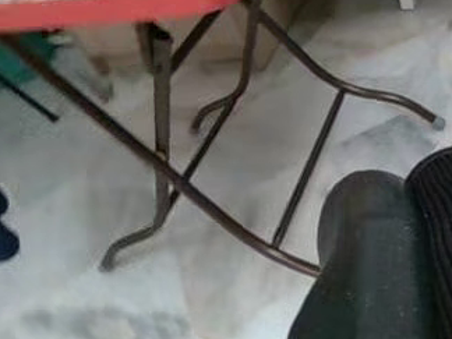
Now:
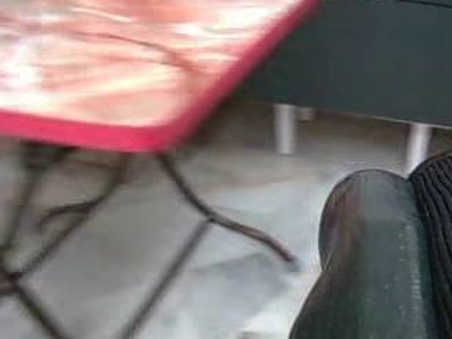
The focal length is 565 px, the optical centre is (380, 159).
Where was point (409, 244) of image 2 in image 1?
on the gripper
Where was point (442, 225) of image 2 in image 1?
on the gripper
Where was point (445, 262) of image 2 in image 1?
on the gripper
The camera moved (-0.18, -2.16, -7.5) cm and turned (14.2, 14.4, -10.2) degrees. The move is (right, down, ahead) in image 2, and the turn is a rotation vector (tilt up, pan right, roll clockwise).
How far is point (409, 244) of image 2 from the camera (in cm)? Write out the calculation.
In image 1: it moves with the camera, so can't triangulate
Depth ~ 7.5 cm
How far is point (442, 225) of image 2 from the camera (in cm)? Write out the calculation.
In image 1: it moves with the camera, so can't triangulate
Depth ~ 7.8 cm
